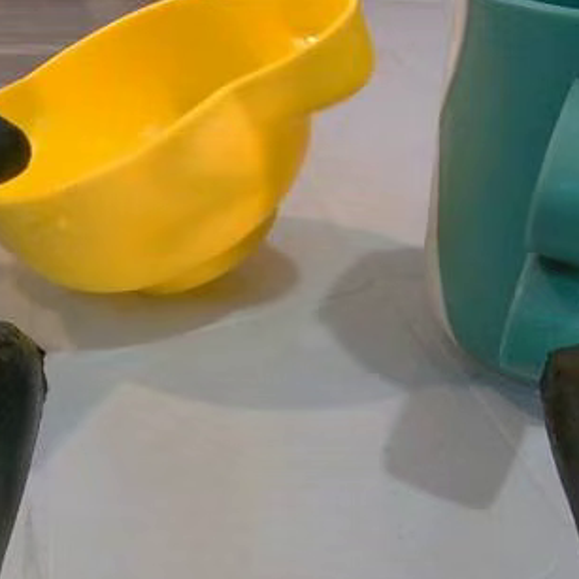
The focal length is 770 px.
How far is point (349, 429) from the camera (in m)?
0.185
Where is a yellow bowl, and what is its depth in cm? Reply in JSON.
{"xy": [159, 106], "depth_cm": 25.6}
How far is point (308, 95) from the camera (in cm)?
18.5
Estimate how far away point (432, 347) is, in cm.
21.0
